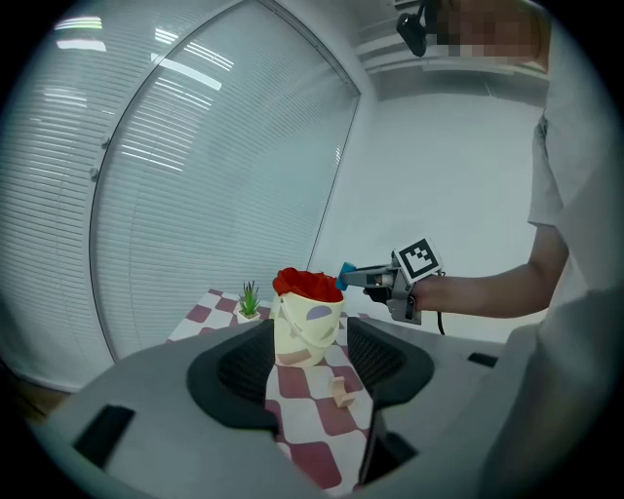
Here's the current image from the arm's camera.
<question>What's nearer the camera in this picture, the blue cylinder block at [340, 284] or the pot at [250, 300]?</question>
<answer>the blue cylinder block</answer>
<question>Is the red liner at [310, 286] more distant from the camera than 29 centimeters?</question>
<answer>yep</answer>
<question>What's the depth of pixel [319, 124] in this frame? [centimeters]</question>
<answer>73 centimeters</answer>
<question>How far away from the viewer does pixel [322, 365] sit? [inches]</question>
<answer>13 inches</answer>
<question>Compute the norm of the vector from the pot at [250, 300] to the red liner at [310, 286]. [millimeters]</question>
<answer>181 millimeters</answer>
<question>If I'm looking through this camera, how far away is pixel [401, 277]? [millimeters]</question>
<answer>231 millimeters</answer>
